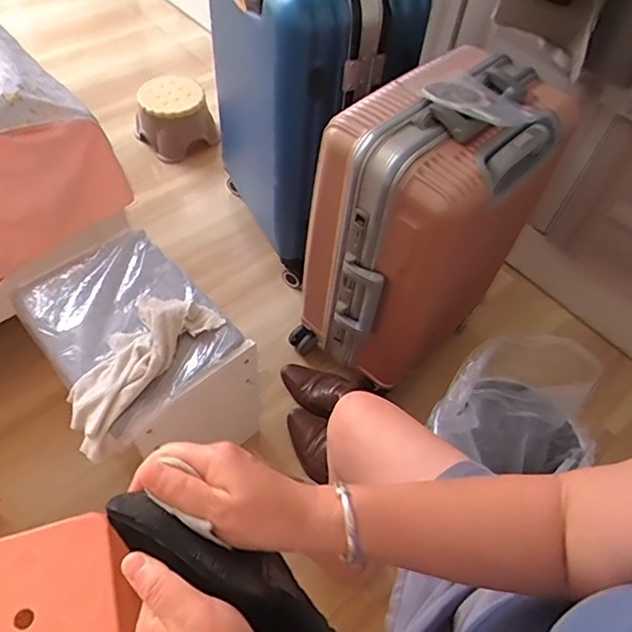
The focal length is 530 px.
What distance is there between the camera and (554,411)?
2.620ft

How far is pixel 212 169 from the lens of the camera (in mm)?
1681

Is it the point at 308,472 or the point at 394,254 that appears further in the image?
the point at 308,472

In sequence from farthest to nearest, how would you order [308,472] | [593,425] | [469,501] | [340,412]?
[593,425]
[308,472]
[340,412]
[469,501]

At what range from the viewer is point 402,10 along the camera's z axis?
900mm

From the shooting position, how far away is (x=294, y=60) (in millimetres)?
936

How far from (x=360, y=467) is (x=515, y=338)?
0.376 m

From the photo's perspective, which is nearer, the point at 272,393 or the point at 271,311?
the point at 272,393

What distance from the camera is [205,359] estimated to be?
789mm

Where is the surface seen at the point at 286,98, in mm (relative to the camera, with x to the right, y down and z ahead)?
(-56, -409, 1002)

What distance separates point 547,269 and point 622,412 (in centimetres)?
38.4

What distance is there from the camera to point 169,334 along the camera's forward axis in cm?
79.1

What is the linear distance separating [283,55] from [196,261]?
62.4 cm

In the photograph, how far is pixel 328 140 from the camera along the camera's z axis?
0.796 m

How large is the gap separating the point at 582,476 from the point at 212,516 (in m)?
0.241

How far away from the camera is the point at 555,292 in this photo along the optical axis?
137.1 cm

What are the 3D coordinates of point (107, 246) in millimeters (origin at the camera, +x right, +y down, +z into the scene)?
(-367, -123, 936)

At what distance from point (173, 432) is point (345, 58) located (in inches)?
30.90

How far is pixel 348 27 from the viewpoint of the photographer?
884 millimetres

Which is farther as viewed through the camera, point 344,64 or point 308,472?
point 308,472

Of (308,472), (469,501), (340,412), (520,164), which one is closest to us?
(469,501)

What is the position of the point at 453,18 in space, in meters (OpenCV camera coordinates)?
(0.373, -0.809, 1.444)

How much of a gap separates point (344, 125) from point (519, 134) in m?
0.245
